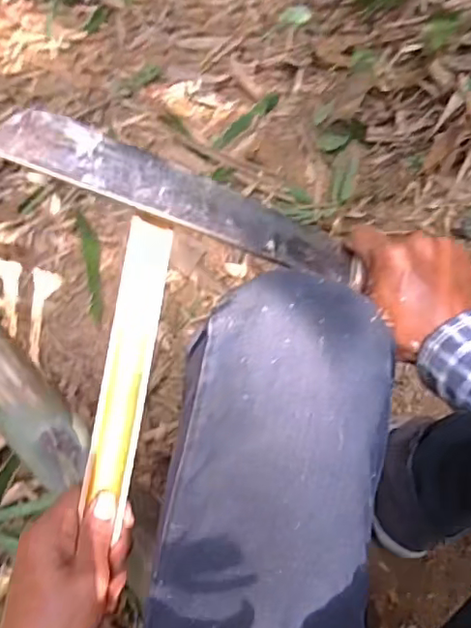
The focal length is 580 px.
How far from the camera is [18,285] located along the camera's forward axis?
116.7 centimetres

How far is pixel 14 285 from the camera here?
1166 millimetres

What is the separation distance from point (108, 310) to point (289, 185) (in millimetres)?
563

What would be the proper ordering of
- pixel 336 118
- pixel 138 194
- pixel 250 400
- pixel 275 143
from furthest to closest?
1. pixel 275 143
2. pixel 336 118
3. pixel 138 194
4. pixel 250 400

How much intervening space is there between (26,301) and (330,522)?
3.072 feet

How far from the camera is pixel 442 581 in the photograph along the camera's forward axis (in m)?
0.670

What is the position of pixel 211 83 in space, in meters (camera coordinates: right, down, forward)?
(-0.071, -0.679, 1.790)

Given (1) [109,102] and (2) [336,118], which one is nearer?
(2) [336,118]

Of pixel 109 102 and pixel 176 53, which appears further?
pixel 176 53

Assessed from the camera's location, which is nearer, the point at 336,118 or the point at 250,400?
the point at 250,400

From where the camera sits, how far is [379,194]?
4.201ft

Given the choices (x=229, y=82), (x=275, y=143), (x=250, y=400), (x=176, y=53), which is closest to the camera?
(x=250, y=400)

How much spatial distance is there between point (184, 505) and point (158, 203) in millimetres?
190

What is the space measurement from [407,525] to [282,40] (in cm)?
161.8

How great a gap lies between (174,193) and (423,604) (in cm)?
55.7

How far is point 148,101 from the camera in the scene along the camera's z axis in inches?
72.47

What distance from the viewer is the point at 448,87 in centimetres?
119.8

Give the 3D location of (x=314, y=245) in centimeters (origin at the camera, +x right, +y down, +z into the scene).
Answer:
(5.6, -4.8, 41.2)

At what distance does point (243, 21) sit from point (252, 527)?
1.912 m

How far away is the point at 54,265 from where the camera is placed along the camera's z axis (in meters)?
1.211

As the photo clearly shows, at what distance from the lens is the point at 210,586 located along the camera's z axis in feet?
1.063

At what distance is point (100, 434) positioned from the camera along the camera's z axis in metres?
0.383

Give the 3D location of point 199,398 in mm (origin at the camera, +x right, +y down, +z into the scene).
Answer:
(-22, 51, 347)
